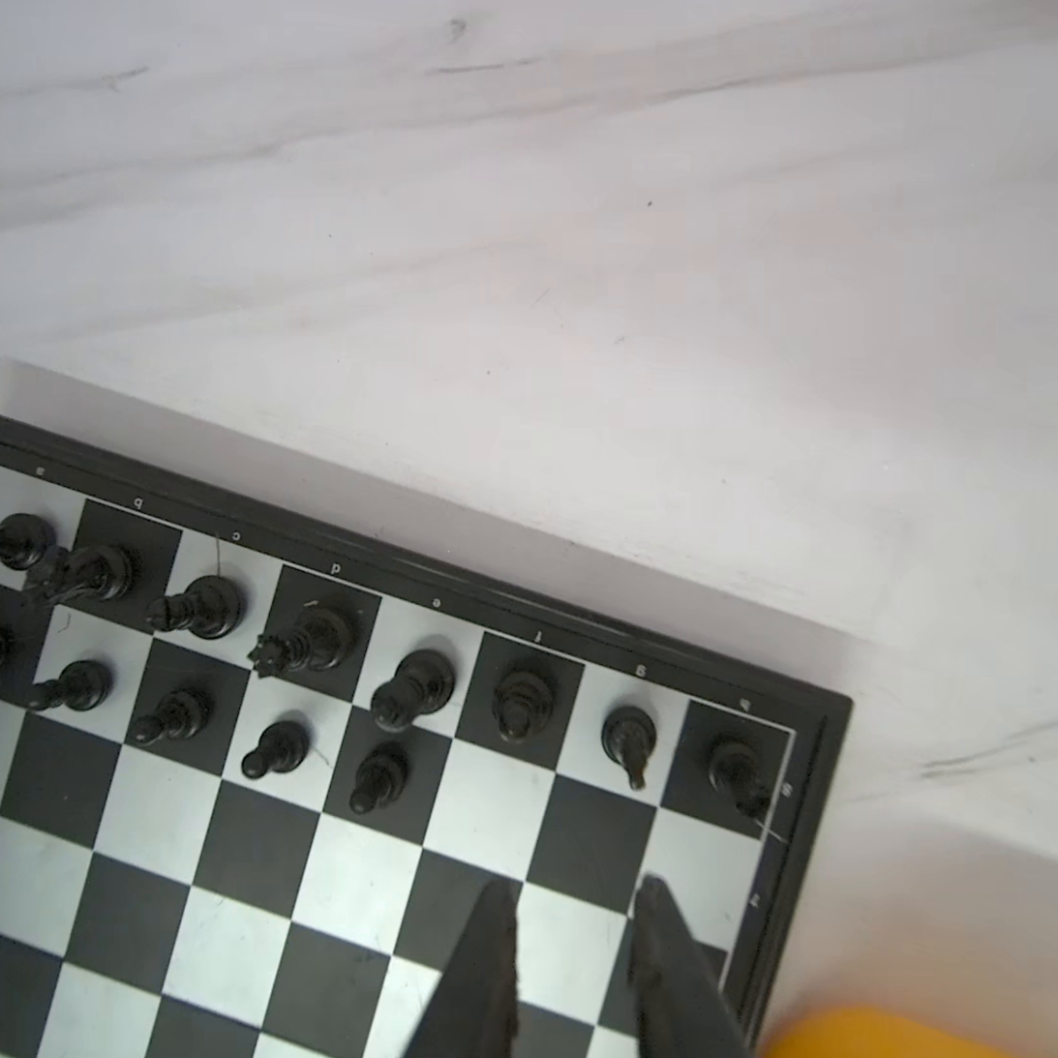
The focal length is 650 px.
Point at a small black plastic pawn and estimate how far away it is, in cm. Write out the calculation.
Location: (280, 751)
Endpoints: (257, 778), (300, 723)
Size in the image = sqrt((300 - 257)^2 + (778 - 723)^2) = 70 px
Actual size: about 2.1 cm
Distance = focal length * actual size / size in the image = 650 * 2.1 / 70 = 19.5 cm
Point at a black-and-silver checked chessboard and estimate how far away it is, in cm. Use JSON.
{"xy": [132, 952], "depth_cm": 22.0}
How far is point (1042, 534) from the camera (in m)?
0.231
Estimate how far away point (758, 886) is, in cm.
21.3
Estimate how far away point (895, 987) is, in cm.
23.2
